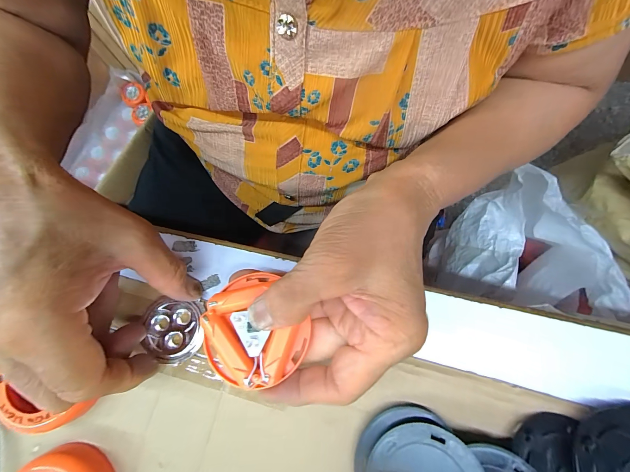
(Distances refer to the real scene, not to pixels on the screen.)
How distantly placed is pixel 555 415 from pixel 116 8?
16.09 inches

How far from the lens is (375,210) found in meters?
0.13

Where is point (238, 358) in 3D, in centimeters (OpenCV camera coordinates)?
(-4.2, 6.9, 15.1)

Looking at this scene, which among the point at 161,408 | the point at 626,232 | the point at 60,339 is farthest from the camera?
the point at 626,232

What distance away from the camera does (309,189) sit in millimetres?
273

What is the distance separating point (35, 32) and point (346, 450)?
392mm

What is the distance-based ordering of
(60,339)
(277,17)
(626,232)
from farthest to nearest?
1. (626,232)
2. (277,17)
3. (60,339)

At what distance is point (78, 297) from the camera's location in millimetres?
131

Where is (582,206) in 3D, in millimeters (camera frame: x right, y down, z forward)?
(491, -55, 498)

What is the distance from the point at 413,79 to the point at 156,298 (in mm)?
240

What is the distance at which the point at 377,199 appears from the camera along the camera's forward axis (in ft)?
0.45

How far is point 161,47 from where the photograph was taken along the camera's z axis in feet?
0.64

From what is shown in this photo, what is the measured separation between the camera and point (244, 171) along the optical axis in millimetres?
275

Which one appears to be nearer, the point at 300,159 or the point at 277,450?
the point at 277,450

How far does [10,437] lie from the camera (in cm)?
18.0

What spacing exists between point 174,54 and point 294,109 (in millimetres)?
97

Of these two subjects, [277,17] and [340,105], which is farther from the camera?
[340,105]

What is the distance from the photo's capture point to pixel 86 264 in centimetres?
13.8

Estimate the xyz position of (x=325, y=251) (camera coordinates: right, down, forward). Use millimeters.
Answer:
(5, 7, 124)

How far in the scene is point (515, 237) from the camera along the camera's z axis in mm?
421

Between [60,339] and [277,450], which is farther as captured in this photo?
[277,450]

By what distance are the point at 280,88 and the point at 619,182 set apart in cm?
62.7
